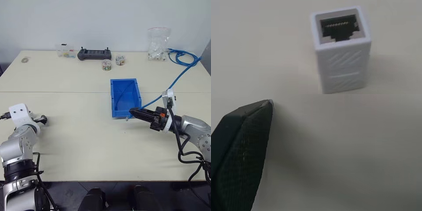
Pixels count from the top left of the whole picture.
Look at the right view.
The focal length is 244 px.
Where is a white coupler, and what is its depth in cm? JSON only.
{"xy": [341, 48], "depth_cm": 8.2}
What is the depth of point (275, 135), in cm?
9.9
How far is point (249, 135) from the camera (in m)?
0.075
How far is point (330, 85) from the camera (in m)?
0.100
